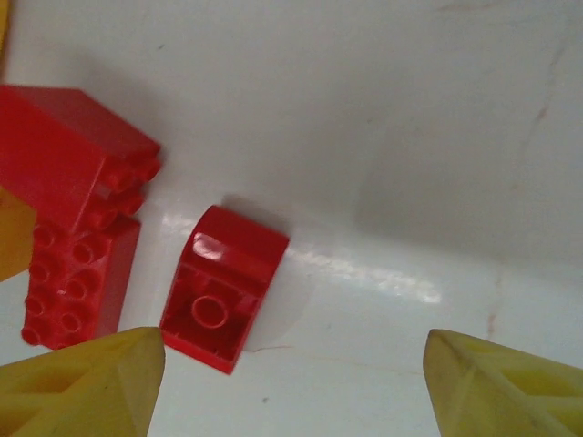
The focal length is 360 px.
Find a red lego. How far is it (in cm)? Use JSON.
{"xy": [231, 255], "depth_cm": 12.0}
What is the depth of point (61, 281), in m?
0.138
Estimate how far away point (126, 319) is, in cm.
16.2
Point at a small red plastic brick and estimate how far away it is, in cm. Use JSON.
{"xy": [79, 270], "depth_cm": 13.5}
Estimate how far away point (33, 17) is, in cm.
12.9
